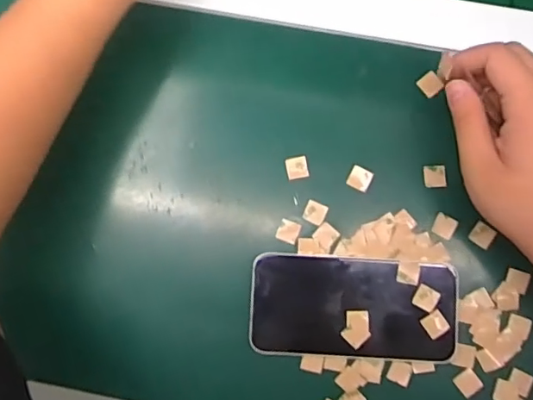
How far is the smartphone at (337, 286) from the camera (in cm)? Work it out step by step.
Edges: (250, 302), (457, 313)
Real span parallel to the image plane ≈ 14.9 cm
Span in pixels = √((457 − 250)² + (313 − 302)²) = 207 px
Focal length ≈ 540 px
Depth = focal length × real span ÷ span in pixels = 540 × 14.9 ÷ 207 = 38.9 cm
